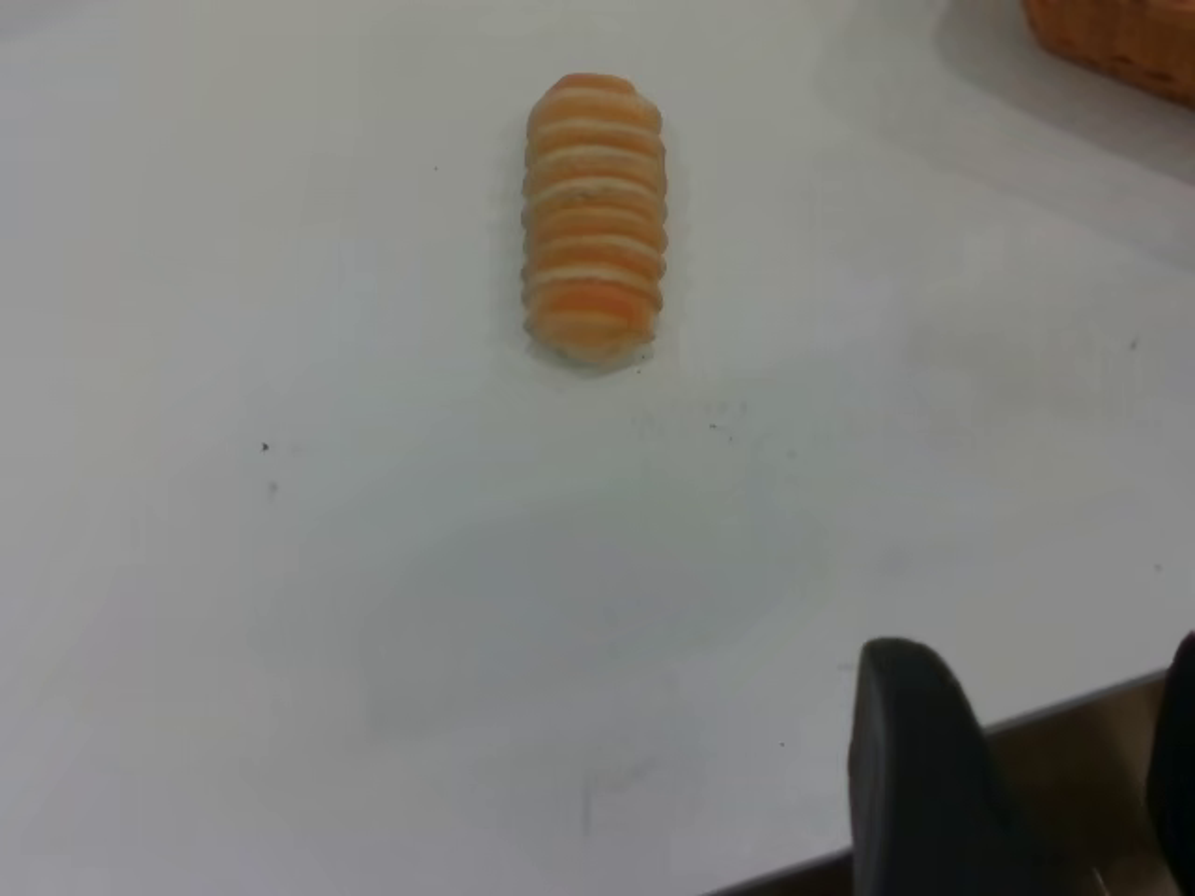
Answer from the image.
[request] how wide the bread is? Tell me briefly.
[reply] Looks like 62 millimetres.
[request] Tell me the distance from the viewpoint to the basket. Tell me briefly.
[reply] 514 millimetres or so.
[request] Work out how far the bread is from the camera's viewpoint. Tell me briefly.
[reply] 495 millimetres, roughly.
